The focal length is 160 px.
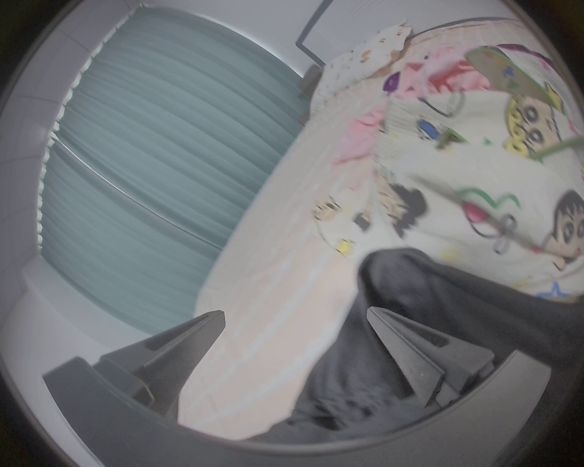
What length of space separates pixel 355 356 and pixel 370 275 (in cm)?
6.7

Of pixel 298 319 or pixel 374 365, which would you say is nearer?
pixel 374 365

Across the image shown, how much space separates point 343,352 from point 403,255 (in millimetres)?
92

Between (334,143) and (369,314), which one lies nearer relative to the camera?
(369,314)

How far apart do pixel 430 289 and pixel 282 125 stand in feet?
4.900

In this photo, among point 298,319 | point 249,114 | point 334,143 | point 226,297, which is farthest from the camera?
point 249,114

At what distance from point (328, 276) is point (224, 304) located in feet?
1.412

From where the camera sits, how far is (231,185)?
122.9 centimetres

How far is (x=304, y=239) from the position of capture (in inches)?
11.12

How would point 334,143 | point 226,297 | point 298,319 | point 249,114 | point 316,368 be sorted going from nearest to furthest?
point 316,368 → point 298,319 → point 334,143 → point 226,297 → point 249,114

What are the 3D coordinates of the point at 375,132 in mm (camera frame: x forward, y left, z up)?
(217, -139, 170)

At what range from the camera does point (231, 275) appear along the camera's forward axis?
56.8cm

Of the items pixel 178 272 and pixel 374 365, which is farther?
pixel 178 272

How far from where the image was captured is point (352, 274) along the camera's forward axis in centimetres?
16.5

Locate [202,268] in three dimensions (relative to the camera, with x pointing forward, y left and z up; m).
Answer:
(1.395, 0.875, -0.332)

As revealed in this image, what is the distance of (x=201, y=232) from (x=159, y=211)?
0.417 meters

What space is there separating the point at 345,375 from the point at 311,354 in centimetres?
6.4

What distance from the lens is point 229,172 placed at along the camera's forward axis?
46.66 inches

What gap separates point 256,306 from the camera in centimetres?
30.2

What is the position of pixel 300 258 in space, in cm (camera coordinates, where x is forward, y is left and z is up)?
(26.1, -1.5, -4.1)

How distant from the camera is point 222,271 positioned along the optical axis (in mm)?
729

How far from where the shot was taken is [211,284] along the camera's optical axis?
0.851m

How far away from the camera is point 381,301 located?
10.4 centimetres
